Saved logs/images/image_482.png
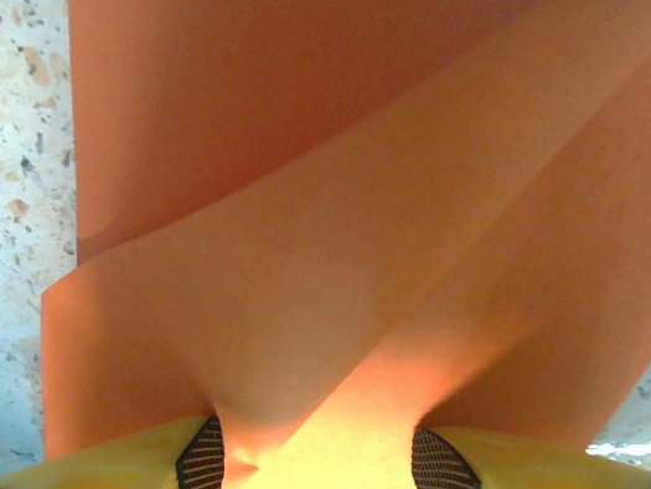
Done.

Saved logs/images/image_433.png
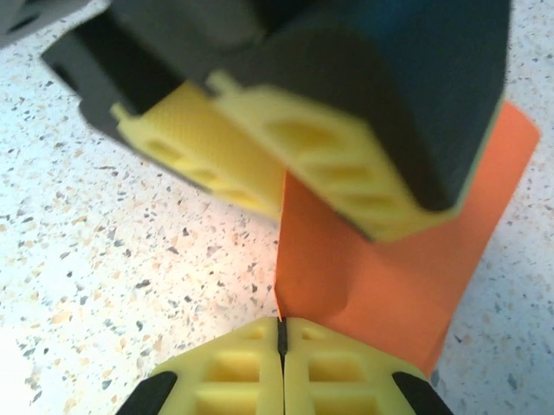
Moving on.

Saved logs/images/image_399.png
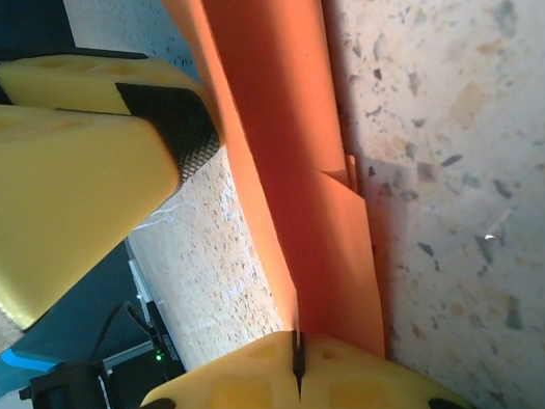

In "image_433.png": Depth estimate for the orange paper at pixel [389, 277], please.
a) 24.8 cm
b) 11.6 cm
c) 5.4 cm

b)

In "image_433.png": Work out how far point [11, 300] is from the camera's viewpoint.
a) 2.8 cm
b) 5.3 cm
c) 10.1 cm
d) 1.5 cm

c)

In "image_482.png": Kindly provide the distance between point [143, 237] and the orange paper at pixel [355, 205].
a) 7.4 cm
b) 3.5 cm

b)

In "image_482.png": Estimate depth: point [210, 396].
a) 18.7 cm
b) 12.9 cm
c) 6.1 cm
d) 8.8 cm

d)

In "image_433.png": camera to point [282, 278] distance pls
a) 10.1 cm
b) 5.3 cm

a)

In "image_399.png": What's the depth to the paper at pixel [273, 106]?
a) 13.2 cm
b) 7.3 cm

b)

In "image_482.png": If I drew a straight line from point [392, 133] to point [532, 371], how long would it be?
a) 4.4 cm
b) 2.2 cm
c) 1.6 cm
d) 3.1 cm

a)

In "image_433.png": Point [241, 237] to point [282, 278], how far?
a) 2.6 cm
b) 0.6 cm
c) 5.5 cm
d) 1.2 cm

a)

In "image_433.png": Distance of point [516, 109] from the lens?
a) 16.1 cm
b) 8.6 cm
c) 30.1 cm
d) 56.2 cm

a)

